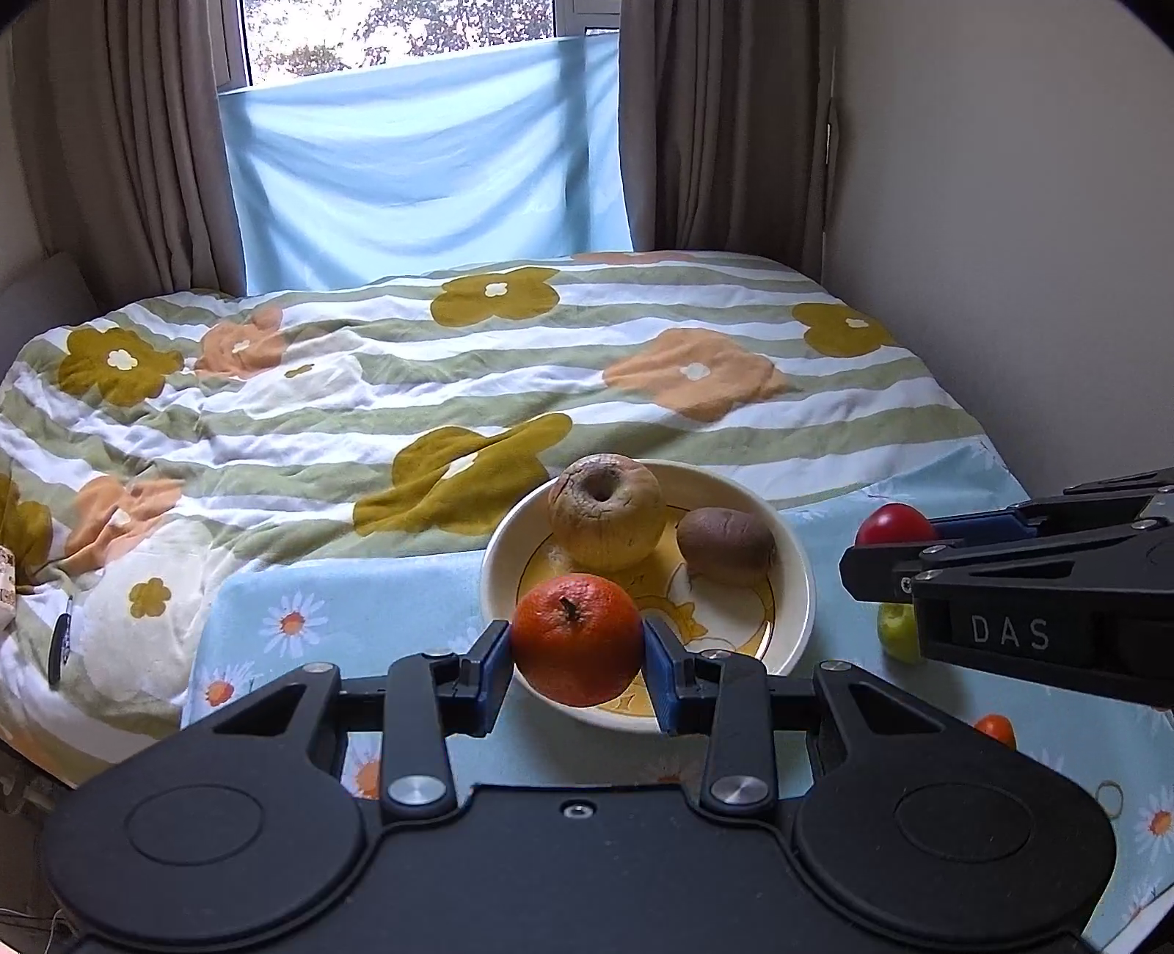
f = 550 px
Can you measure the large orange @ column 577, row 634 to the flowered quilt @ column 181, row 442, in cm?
99.8

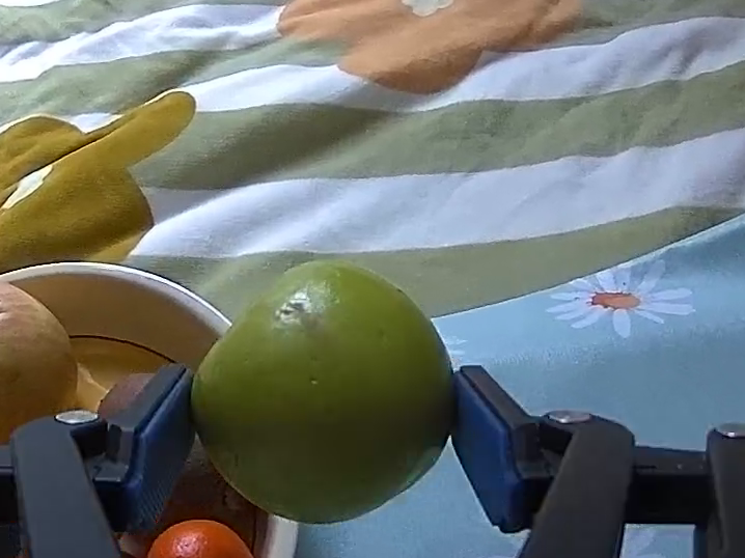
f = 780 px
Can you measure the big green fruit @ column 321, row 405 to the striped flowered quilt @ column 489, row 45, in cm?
58.9

